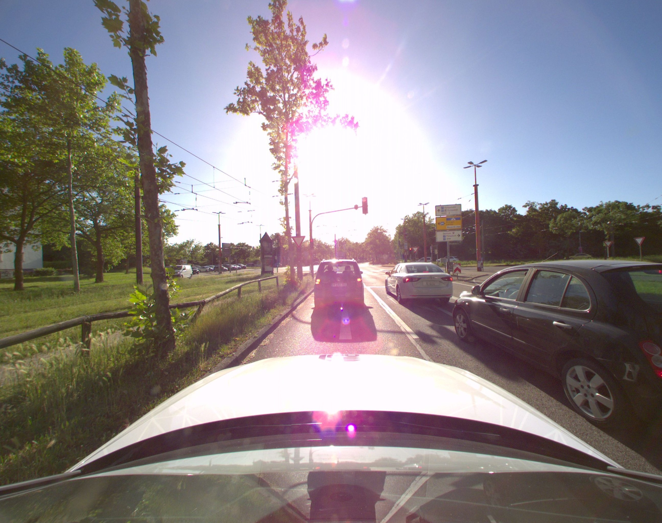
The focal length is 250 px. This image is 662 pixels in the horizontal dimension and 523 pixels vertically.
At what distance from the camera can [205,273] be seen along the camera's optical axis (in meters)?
55.3

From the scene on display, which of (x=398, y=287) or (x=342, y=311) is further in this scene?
(x=398, y=287)

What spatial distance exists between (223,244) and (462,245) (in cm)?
5936

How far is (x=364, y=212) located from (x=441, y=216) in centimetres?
921

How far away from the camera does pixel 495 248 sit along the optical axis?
64109 mm

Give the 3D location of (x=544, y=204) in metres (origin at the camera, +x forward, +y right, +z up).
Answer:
(62.62, 52.84, 13.95)

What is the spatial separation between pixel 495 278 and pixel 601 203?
4303 cm

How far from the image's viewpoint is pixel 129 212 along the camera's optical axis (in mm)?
26664

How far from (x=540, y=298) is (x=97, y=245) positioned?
122 feet

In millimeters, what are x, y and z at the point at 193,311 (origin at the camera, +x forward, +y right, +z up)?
(4235, -2426, -868)

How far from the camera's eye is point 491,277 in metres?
4.14

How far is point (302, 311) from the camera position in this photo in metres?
7.71

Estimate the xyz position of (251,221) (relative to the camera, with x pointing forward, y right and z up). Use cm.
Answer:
(2241, -760, 343)

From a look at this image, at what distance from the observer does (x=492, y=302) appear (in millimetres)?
3769

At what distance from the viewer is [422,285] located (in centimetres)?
821

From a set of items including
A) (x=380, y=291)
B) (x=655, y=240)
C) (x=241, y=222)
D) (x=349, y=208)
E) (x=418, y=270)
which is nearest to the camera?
(x=418, y=270)

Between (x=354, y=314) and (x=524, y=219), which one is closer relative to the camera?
(x=354, y=314)

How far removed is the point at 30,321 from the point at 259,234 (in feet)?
224

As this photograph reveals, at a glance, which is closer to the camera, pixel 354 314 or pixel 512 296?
pixel 512 296

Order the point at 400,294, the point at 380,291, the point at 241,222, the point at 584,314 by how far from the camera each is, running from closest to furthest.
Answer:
the point at 584,314
the point at 400,294
the point at 380,291
the point at 241,222

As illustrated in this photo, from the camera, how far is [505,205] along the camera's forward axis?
68280mm

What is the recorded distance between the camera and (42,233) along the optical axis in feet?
88.1

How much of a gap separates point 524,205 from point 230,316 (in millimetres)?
78873
